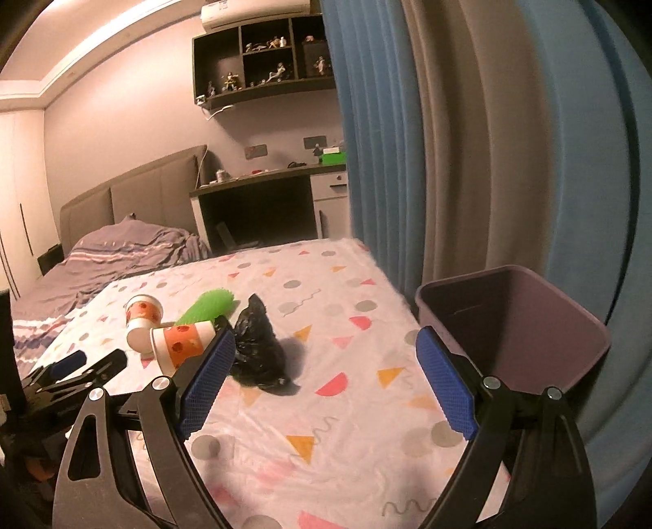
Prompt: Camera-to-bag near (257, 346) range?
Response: 10.0 inches

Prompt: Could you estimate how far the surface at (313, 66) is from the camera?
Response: 53.6 inches

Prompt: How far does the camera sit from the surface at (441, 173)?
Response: 15.9 inches

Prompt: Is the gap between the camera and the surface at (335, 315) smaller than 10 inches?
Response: no

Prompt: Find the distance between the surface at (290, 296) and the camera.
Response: 16.8 inches

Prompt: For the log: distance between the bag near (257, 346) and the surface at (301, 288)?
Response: 7.9 inches

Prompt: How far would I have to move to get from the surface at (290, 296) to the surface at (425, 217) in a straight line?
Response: 14.0 inches

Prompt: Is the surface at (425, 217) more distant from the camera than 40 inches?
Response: no

